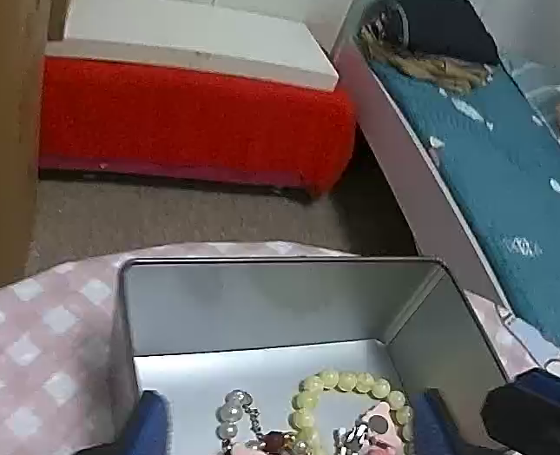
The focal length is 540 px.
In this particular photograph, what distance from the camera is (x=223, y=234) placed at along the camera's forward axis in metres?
1.32

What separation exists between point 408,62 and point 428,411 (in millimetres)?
1299

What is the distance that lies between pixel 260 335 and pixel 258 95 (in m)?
1.01

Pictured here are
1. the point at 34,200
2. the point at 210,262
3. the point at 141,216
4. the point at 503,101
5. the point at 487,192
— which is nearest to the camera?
the point at 210,262

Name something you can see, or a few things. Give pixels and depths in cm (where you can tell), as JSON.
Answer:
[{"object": "open silver tin", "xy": [257, 310], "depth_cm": 22.4}, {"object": "yellow-green bead bracelet", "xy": [335, 388]}, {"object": "red bench", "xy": [196, 110], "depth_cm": 117.5}]

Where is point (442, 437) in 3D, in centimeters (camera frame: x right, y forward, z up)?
(3.1, 9.4, -4.0)

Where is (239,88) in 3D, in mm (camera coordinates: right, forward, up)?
(-91, 1163, 309)

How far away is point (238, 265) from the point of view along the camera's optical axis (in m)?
0.20

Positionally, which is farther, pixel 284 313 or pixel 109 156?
pixel 109 156

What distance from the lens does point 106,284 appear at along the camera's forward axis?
9.93 inches

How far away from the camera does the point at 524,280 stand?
0.86 m

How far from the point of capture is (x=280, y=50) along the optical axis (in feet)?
4.11

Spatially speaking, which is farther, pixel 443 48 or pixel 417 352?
pixel 443 48

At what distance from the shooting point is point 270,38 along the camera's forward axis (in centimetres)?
130.1

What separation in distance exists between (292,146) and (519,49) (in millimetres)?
934

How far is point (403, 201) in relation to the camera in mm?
1161

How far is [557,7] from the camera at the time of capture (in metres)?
1.52

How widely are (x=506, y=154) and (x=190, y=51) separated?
0.76 metres
